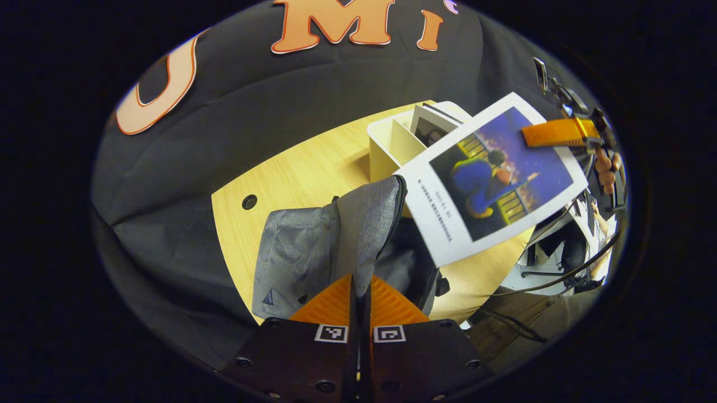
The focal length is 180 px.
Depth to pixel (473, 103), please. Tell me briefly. The camera sees pixel (473, 103) at a depth of 75.3 centimeters.
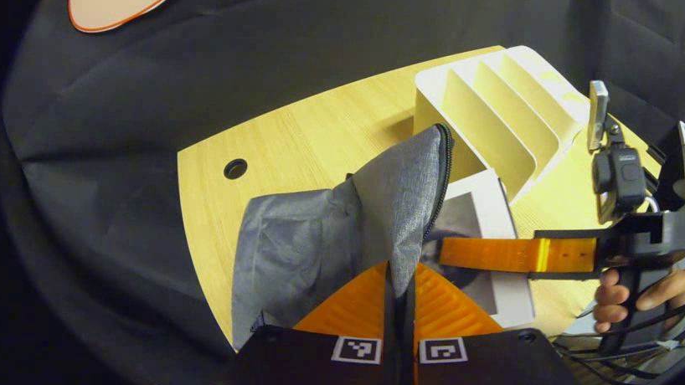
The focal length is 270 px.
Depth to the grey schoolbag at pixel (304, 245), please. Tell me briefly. The camera sees the grey schoolbag at pixel (304, 245) at a depth of 37.7 centimeters.
